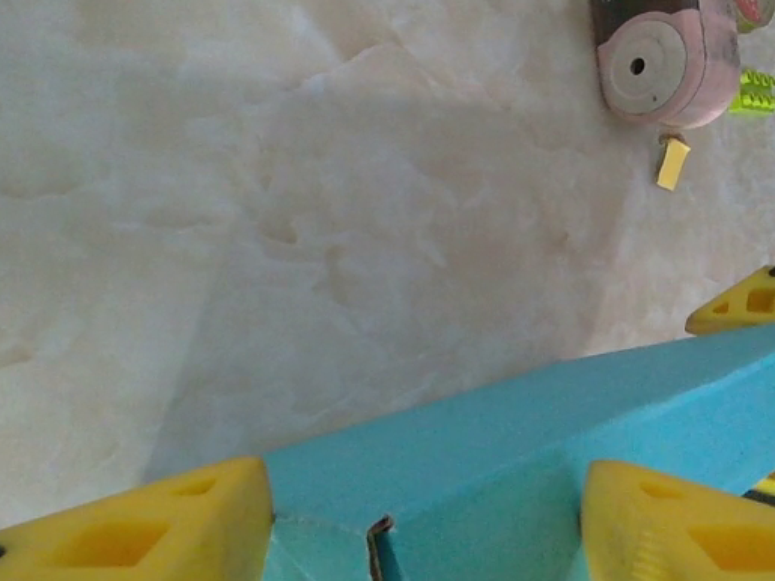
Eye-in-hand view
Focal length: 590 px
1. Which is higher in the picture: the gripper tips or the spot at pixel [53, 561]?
The gripper tips
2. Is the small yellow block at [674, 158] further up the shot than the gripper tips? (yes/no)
Yes
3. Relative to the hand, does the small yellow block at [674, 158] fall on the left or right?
Right
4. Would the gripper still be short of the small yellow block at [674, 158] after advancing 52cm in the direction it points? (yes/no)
No
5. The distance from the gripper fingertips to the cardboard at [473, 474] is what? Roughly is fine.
About 1cm
